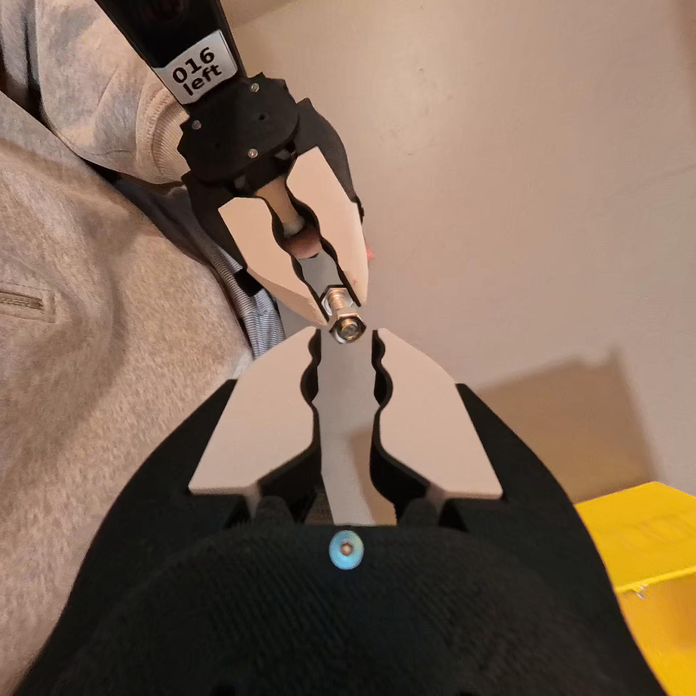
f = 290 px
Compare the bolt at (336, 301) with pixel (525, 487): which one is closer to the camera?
Pixel (525, 487).
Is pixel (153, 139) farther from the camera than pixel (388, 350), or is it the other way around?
Pixel (153, 139).
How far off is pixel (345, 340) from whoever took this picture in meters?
Roughly 0.165 m.
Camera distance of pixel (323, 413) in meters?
Roughly 0.321 m.
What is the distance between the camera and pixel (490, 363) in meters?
Roughly 0.306 m.
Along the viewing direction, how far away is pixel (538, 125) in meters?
Roughly 0.289 m.
